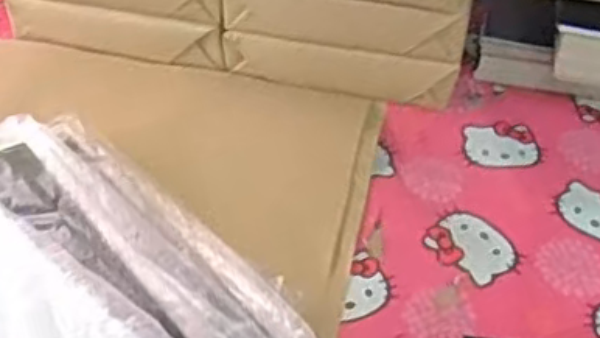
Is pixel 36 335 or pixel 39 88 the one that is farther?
pixel 39 88

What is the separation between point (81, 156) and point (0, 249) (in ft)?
0.454

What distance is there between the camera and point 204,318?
2.242 ft

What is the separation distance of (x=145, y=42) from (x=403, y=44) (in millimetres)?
294

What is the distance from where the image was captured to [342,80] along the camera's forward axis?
3.184 ft

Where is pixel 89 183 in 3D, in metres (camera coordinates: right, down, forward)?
(-0.188, 0.012, 0.793)

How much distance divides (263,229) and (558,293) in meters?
0.295

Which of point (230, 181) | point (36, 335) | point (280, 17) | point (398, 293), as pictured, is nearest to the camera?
point (36, 335)

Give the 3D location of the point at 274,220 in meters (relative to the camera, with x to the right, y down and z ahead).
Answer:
(-0.026, 0.053, 0.916)

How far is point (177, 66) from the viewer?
1.006 metres

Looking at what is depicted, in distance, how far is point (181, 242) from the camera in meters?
0.754

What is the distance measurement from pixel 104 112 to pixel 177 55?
108 mm

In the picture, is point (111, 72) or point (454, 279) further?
point (111, 72)

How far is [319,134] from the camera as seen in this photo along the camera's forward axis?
1.009 meters

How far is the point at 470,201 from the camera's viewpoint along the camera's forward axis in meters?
0.853

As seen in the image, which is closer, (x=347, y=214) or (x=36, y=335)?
(x=36, y=335)

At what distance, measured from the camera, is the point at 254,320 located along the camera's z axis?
0.705m

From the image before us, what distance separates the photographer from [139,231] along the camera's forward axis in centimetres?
75.0

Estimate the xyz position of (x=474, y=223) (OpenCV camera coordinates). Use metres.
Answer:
(0.166, 0.051, 0.832)

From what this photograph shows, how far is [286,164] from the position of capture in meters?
1.030

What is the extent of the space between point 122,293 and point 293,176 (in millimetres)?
378

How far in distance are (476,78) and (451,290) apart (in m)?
0.313

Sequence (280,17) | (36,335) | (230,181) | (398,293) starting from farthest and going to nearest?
1. (230,181)
2. (280,17)
3. (398,293)
4. (36,335)
